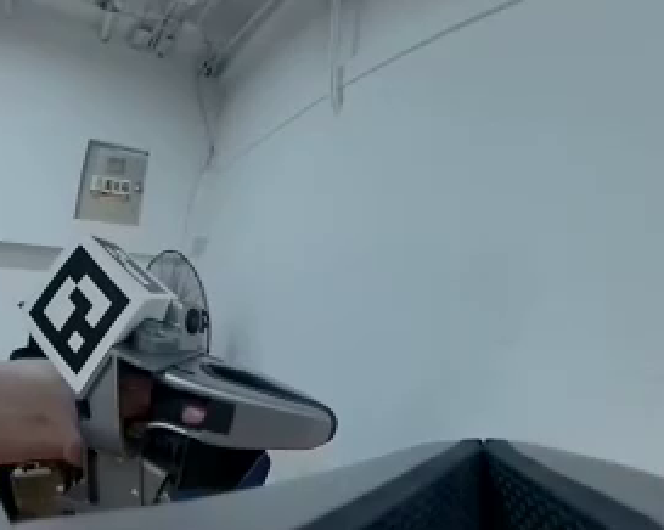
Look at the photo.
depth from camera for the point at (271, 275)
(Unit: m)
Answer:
Around 1.97m.
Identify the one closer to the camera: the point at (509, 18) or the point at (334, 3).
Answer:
The point at (509, 18).
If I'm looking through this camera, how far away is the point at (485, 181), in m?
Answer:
Around 0.97m.
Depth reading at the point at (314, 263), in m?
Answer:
Around 1.64m.
